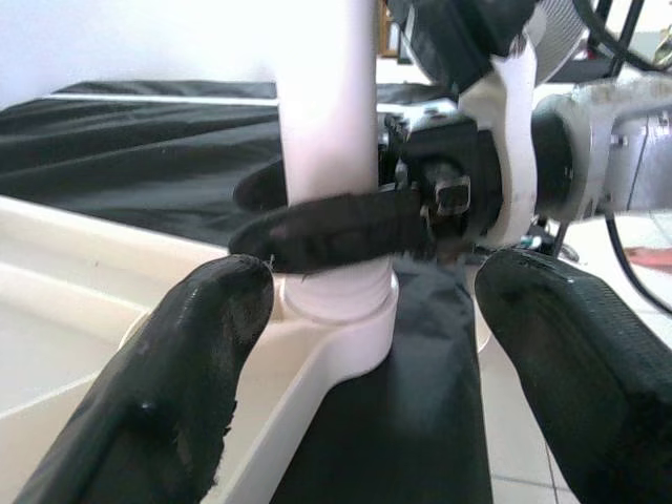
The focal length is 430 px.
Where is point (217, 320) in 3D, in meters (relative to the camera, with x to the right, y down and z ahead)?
(-0.021, 0.012, 0.073)

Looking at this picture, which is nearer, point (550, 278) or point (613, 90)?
point (550, 278)

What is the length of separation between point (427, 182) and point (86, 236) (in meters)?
0.22

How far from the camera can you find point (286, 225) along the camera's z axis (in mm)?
151

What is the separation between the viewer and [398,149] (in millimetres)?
160

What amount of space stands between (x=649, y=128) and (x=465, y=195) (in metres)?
0.07

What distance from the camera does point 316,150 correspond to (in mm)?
155

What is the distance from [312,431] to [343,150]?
118 mm

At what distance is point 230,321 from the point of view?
7.8 cm

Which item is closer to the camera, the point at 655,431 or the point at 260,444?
the point at 655,431

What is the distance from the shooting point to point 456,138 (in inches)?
5.96

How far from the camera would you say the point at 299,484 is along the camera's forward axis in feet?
0.53

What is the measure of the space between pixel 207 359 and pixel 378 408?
0.14m

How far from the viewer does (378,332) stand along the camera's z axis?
0.20 meters

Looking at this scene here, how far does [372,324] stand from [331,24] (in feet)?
0.40

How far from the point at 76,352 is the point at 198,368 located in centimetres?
18.2

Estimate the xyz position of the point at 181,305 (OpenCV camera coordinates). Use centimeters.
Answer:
(-2.6, 0.9, 7.0)

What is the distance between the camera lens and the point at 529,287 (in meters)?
0.08

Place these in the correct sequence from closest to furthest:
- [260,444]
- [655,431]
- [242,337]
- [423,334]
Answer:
[655,431], [242,337], [260,444], [423,334]

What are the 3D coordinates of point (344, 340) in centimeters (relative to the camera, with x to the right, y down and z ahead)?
(0.2, 4.0, 19.2)

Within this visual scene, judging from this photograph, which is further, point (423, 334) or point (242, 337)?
point (423, 334)

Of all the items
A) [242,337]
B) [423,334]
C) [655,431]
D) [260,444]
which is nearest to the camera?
[655,431]

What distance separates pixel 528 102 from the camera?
0.480ft
